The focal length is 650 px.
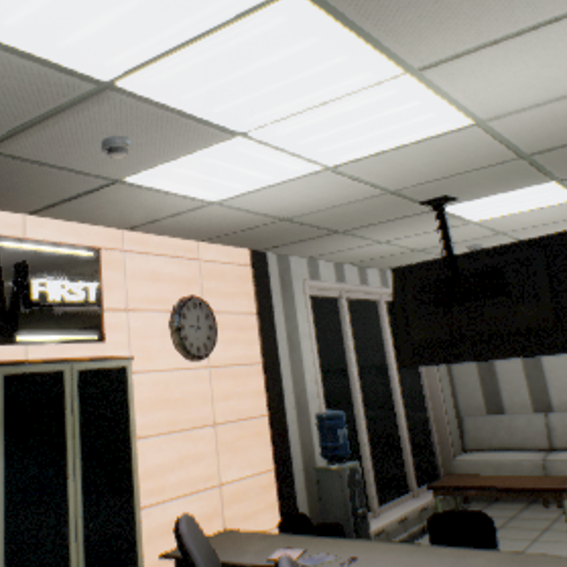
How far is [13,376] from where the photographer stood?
375 centimetres

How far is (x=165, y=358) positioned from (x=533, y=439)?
6583 mm

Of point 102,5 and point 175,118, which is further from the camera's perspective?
point 175,118

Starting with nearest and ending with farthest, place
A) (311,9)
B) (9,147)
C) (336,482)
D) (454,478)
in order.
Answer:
(311,9) < (9,147) < (336,482) < (454,478)

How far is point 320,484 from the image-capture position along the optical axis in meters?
7.12

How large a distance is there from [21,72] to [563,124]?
3222mm

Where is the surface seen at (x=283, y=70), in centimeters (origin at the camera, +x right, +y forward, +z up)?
(-1, 280, 96)

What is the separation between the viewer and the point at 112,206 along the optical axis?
4.64m

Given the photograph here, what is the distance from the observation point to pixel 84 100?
282cm

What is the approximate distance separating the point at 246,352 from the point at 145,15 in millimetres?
4764

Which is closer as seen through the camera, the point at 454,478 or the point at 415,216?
the point at 415,216

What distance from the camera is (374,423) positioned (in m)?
9.14

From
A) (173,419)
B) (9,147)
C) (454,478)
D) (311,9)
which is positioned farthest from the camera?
(454,478)

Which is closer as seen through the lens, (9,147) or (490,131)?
(9,147)

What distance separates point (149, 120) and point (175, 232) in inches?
104

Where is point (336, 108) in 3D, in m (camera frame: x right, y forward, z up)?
(0.26, 3.34, 0.92)

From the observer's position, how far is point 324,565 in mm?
4649

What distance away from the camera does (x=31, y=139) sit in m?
3.18

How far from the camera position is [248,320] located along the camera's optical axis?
6.79m

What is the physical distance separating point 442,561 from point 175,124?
3228mm

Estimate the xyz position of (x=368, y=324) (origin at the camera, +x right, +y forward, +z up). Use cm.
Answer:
(113, 954, -49)

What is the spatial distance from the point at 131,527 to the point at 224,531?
161 cm

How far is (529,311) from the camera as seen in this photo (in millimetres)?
5052
